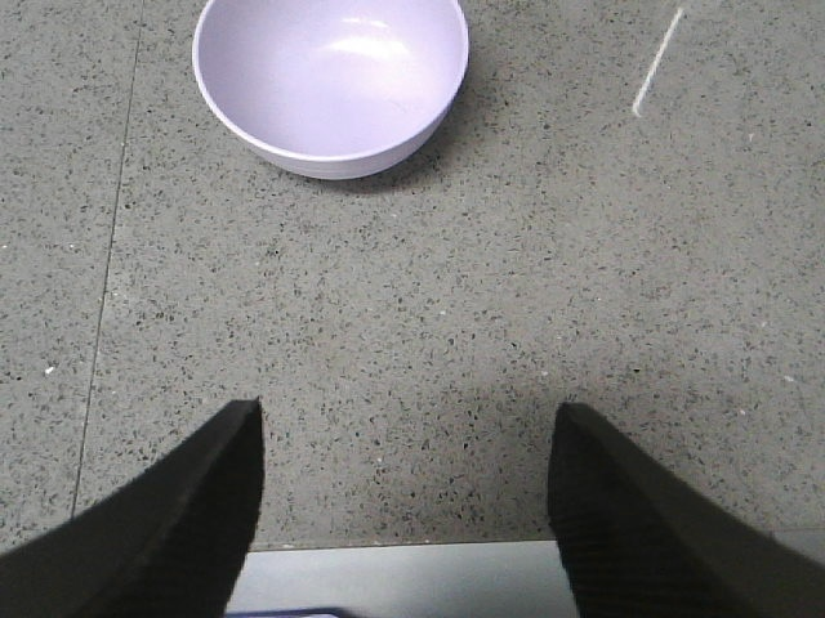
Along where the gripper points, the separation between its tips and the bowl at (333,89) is 27.3 cm.
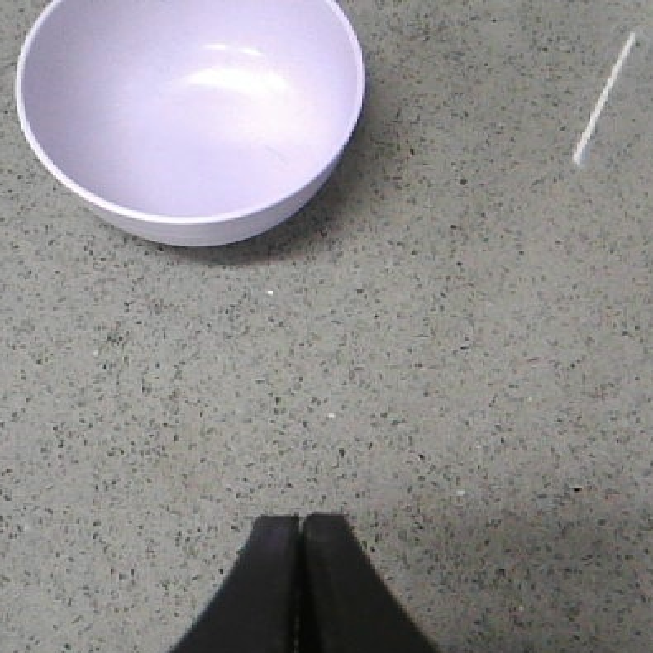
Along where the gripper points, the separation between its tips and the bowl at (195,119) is 27.8 cm.
